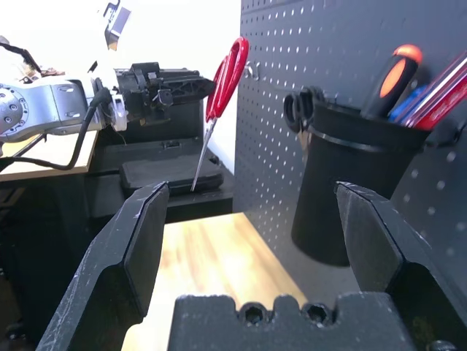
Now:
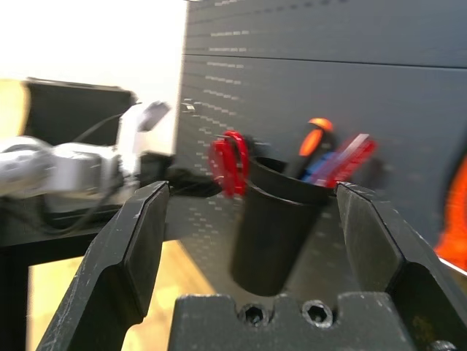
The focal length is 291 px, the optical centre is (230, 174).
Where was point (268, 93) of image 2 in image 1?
[339, 34]
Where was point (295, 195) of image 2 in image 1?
[374, 139]
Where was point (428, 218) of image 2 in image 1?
out of view
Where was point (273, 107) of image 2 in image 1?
[345, 50]
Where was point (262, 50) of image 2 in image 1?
out of view
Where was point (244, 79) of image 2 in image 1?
[310, 24]
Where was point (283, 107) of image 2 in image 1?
[358, 46]
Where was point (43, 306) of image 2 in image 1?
hidden
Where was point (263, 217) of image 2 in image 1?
[333, 170]
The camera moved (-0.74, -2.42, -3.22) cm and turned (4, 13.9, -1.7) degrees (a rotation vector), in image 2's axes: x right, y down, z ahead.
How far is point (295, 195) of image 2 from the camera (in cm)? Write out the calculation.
Same point in image 1: (374, 139)
Lens distortion: small
With the camera's turn undone = (374, 139) rotated by (-4, -13.9, 1.7) degrees = (294, 165)
Shift in y = 165 − 195 = -30 px
Pixels from centre = 165 − 174 = -9 px
Depth = (focal length × move down − pixels from centre × move ahead) / shift = (291 × (-2.42) − (-9) × (-3.22)) / (-30) = (-704.22 − 28.98) / (-30) = -733.2 / (-30) = 24.4 cm
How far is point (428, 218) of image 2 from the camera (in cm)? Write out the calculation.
Same point in image 1: out of view, so can't triangulate
Estimated depth ≈ 23.3 cm
